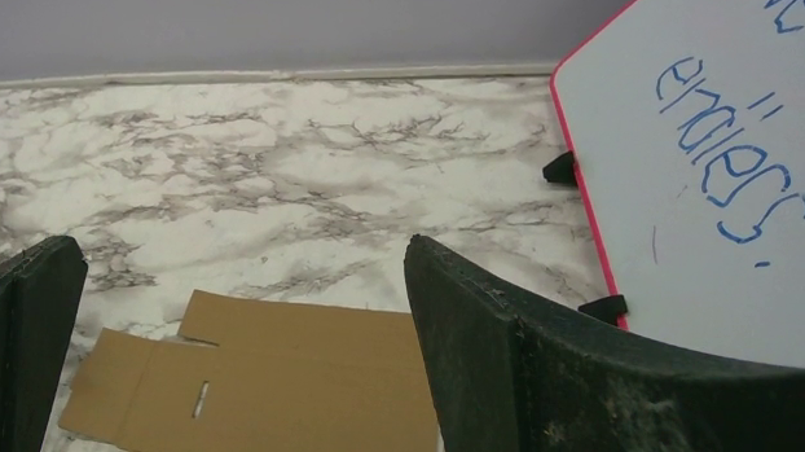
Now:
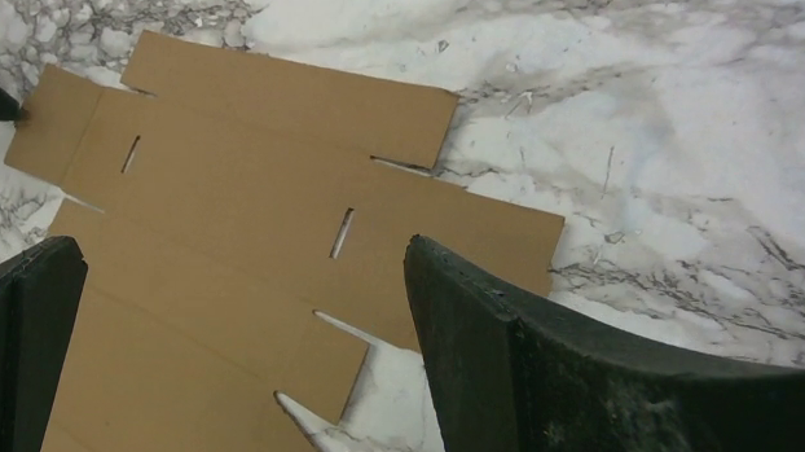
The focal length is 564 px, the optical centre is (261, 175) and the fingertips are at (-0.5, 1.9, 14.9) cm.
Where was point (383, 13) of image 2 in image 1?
[224, 244]
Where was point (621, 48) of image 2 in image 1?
[362, 253]
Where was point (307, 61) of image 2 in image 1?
[176, 276]
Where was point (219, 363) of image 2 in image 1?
out of view
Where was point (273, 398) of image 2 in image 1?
out of view
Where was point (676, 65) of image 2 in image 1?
[389, 258]
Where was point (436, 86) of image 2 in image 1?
[263, 283]
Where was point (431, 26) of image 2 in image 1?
[256, 249]
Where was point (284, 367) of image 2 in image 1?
out of view
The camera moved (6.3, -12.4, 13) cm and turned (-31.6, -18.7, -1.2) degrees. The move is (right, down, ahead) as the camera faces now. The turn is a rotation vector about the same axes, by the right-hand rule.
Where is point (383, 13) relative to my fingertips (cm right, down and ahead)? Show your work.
In image 1: (224, 244)
Lens distortion: small
With the camera's turn undone = (224, 244) rotated by (31.6, 18.7, 1.2) degrees = (424, -89)
Shift in y = -89 - 13 = -102 px
Pixels from centre = -89 - 175 = -264 px
Depth = (focal length * move down - pixels from centre * move ahead) / shift = (564 * (-12.4) - (-264) * 13) / (-102) = (-6993.6 - (-3432)) / (-102) = -3561.6 / (-102) = 34.9 cm
Right of the camera = (x - centre x) * depth / focal length = (383 - 261) * 34.9 / 564 = 7.5 cm
Down from the camera = (y - centre y) * depth / focal length = (13 - 175) * 34.9 / 564 = -10.0 cm
Offset = (right, down, depth) - fingertips = (7.5, -10.0, 34.9) - (-0.5, 1.9, 14.9) = (8.0, -11.9, 20.0) cm
Between the fingers? no
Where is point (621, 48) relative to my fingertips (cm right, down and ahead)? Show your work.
In image 1: (362, 253)
Lens distortion: small
With the camera's turn undone = (362, 253) rotated by (31.6, 18.7, 1.2) degrees = (598, -82)
Shift in y = -82 - 48 = -130 px
Pixels from centre = -82 - 175 = -257 px
Depth = (focal length * move down - pixels from centre * move ahead) / shift = (564 * (-12.4) - (-257) * 13) / (-130) = (-6993.6 - (-3341)) / (-130) = -3652.6 / (-130) = 28.1 cm
Right of the camera ~ 18.2 cm
Down from the camera ~ -6.4 cm
Offset = (right, down, depth) - fingertips = (18.2, -6.4, 28.1) - (-0.5, 1.9, 14.9) = (18.7, -8.3, 13.2) cm
Between the fingers? no
